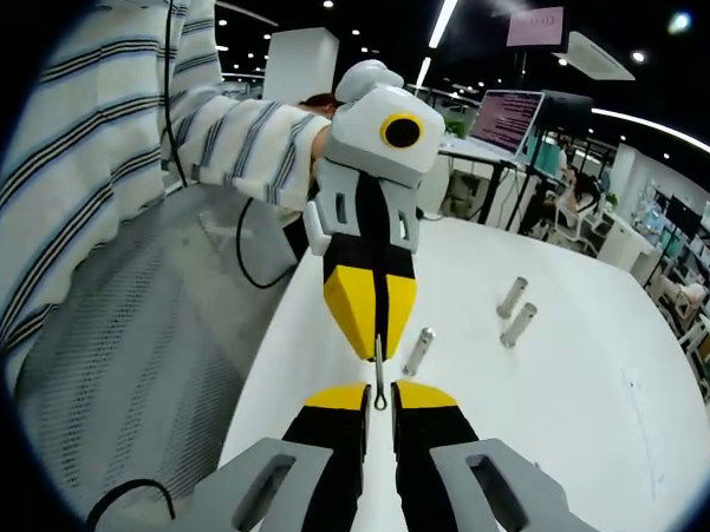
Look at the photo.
### depth of the surface at (468,168)
In centimetres, please. Tell me briefly.
Around 179.3 centimetres.

### What's the distance to the surface at (401,100) from the camera position in centimetres? Tell me briefly.
12.7 centimetres.

### How far would I have to move to get from the surface at (506,202) to the surface at (536,426) in a straight line in centimetres? Tell me briefly.
Just about 209.3 centimetres.

### Could you estimate how far the surface at (345,294) is from the camera in centimetres? Tell me briefly.
12.1 centimetres from the camera.

